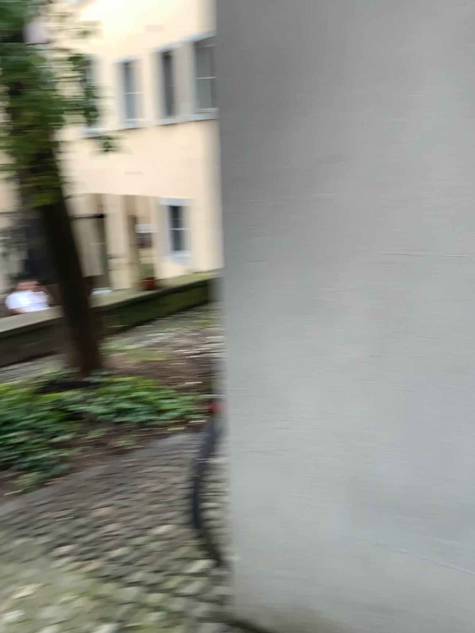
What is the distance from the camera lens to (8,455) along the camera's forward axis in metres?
3.71

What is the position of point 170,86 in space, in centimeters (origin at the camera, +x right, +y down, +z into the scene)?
(-19, -66, 165)

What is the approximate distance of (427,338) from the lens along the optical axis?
147cm

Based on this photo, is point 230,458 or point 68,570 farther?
point 68,570

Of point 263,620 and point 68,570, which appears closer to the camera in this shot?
point 263,620

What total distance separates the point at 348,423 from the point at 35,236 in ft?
12.3

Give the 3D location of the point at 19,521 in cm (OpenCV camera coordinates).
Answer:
(-110, 104, 298)

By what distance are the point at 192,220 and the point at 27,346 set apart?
3509 millimetres

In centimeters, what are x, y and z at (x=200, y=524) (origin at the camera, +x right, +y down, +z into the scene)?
(-13, 71, 203)

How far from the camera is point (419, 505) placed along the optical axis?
1.60 m

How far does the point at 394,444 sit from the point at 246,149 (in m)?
0.90

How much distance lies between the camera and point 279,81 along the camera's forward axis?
1.49 meters

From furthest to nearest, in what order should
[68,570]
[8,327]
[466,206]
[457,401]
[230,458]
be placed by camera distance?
[8,327]
[68,570]
[230,458]
[457,401]
[466,206]

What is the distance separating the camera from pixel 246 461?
1847mm

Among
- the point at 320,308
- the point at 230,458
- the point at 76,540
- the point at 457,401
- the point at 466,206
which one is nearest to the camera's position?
the point at 466,206

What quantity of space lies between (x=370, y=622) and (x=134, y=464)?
208 centimetres

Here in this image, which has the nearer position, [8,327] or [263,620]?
[263,620]

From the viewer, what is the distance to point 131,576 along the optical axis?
2.42 metres

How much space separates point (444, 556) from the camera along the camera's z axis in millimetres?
1603

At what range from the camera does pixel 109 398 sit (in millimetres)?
4553

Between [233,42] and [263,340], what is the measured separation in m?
0.82

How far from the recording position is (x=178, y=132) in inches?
65.8

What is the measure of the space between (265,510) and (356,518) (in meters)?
0.30
